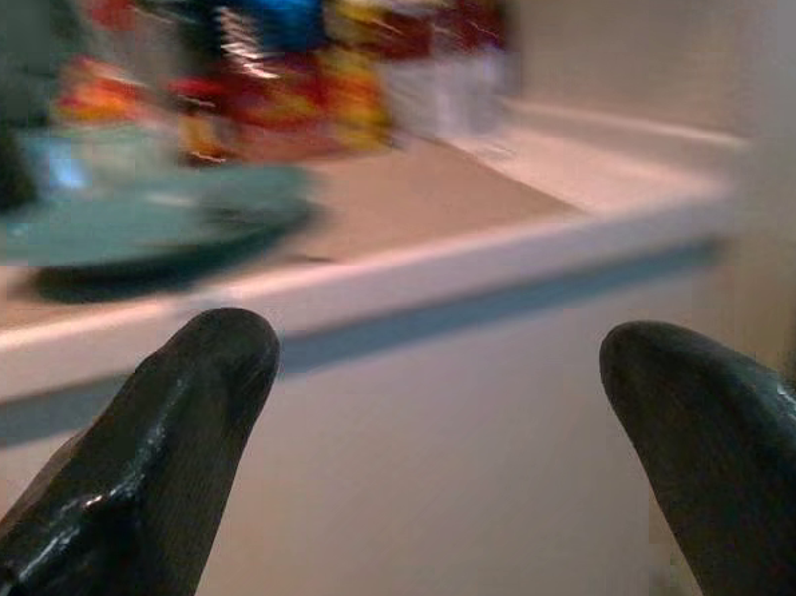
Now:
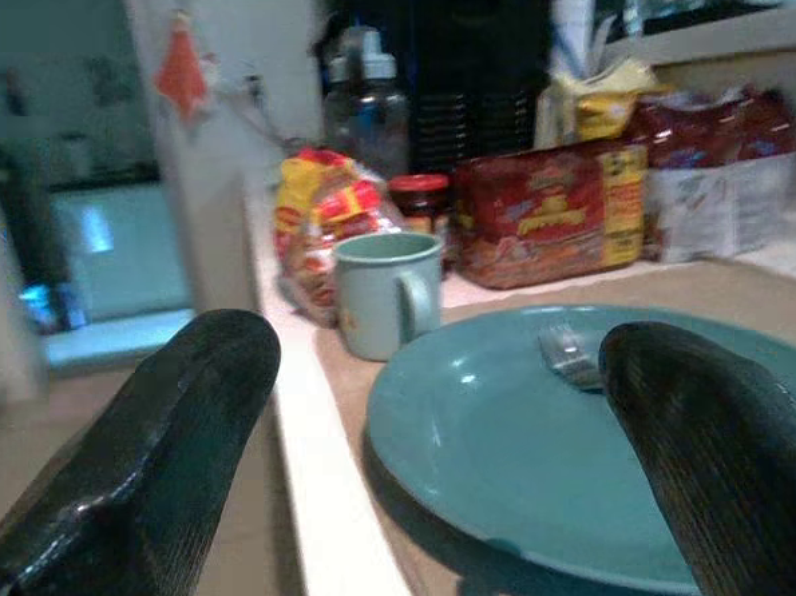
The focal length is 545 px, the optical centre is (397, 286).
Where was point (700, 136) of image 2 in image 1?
[416, 38]
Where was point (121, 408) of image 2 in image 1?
on the gripper
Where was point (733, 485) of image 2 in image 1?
on the gripper
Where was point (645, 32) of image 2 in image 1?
out of view
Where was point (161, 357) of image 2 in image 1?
on the gripper
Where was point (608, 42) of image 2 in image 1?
out of view
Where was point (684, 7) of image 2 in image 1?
out of view
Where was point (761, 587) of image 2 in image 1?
on the gripper
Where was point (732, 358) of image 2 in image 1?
on the gripper
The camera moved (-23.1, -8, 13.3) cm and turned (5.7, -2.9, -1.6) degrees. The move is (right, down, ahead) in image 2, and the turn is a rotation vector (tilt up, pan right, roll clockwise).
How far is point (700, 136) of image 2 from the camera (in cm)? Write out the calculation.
Match in image 1: (416, 38)
Lens distortion: small
Without the rotation = (416, 38) rotated by (-5.7, 2.9, 1.6) degrees = (448, 101)
Shift in x = 448 - 700 = -252 px
Pixels from centre = 448 - 397 = 51 px
Depth = (focal length * move right - pixels from centre * move ahead) / shift = (545 * (-23.1) - 51 * 13.3) / (-252) = (-12589.5 - 678.3) / (-252) = -13267.8 / (-252) = 52.6 cm
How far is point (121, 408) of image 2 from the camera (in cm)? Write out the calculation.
Match in image 1: it moves with the camera, so can't triangulate
Depth: about 6.6 cm
